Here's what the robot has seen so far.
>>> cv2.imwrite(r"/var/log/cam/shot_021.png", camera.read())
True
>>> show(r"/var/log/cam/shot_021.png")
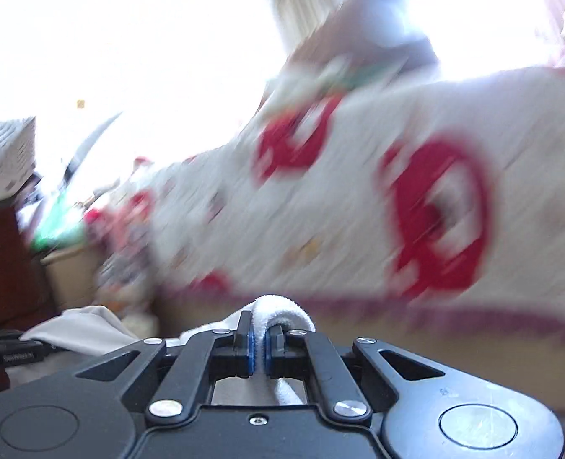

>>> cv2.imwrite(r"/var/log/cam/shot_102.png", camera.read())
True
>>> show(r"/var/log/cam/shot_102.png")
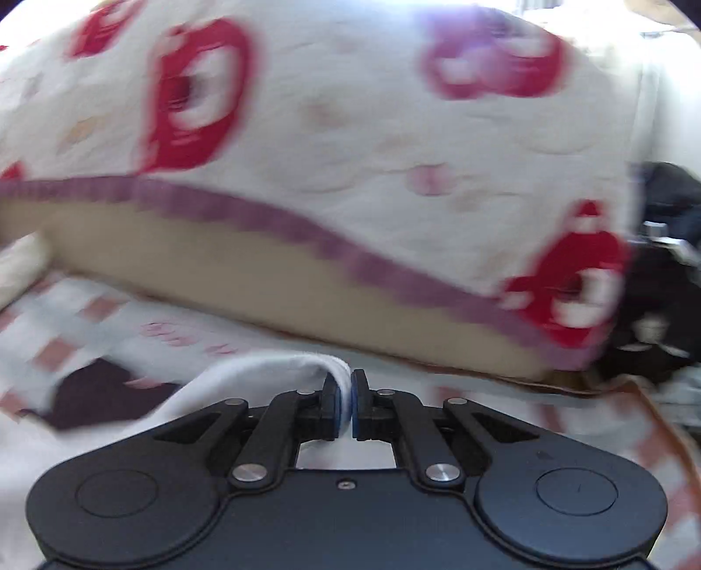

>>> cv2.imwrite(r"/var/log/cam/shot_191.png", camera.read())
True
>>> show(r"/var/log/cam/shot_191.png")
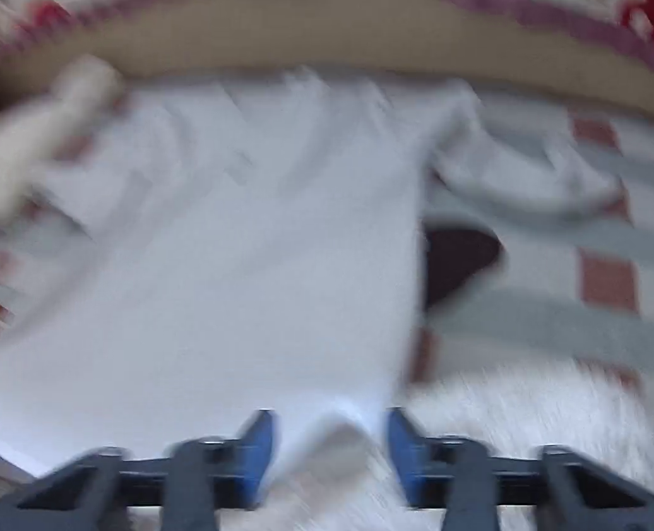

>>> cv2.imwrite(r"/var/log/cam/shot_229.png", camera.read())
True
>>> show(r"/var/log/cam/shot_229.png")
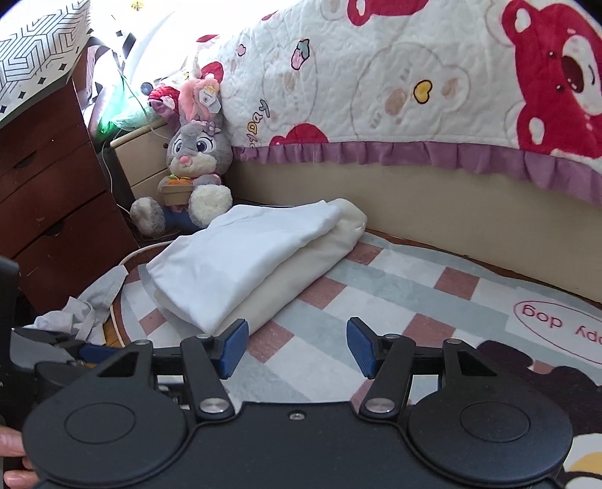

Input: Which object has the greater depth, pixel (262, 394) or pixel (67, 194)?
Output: pixel (67, 194)
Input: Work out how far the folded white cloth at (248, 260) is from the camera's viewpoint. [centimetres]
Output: 45.2
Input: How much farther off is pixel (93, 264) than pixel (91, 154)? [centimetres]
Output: 7.8
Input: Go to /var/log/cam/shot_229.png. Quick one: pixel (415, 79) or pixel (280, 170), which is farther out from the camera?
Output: pixel (280, 170)
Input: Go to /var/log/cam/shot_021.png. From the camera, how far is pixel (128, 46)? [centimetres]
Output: 134.1
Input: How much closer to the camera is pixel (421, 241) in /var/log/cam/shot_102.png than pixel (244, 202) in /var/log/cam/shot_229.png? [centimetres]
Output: 50.7
